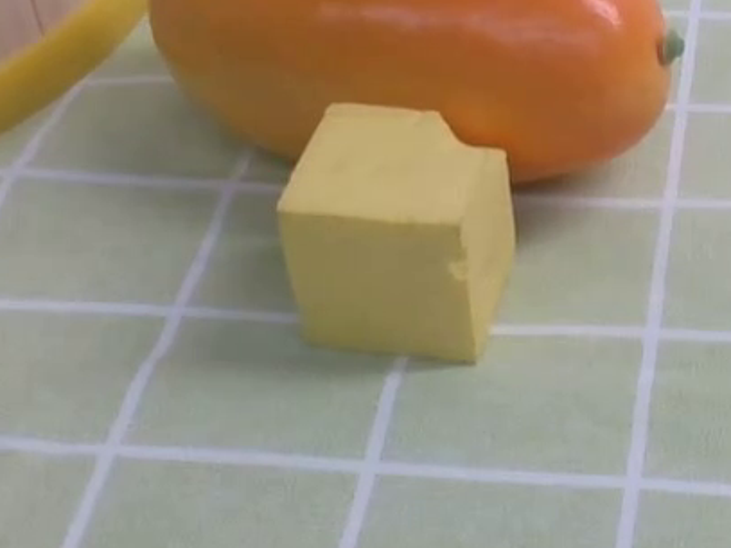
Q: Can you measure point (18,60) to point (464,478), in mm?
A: 160 millimetres
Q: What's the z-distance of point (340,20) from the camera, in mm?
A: 332 millimetres
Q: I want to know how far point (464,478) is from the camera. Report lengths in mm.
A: 294 millimetres
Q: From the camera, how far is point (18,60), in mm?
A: 391 millimetres
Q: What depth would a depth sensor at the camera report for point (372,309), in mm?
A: 313 millimetres
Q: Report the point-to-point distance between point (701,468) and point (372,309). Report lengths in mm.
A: 70 millimetres
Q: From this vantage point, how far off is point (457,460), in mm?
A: 297 millimetres
